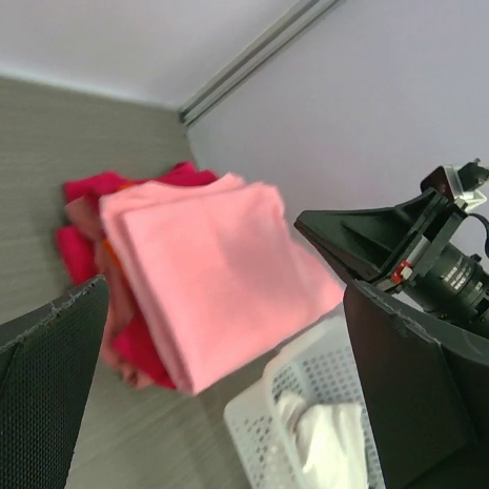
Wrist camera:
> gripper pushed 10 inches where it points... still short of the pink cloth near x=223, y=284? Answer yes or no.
No.
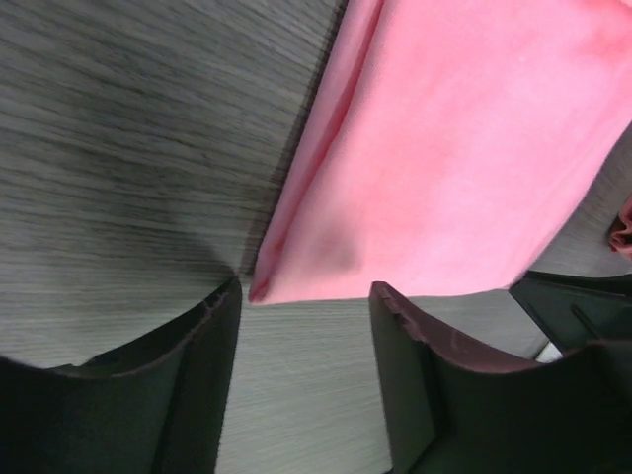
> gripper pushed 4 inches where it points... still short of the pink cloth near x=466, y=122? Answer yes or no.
No.
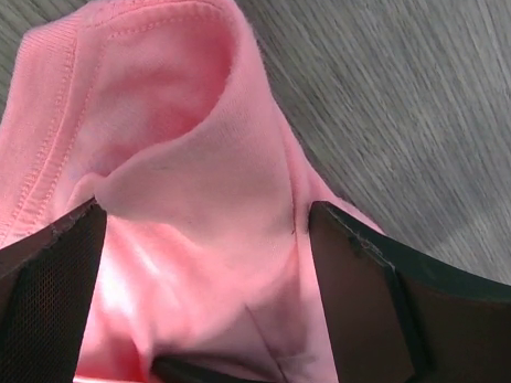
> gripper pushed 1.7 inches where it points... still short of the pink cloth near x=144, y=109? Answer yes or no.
No.
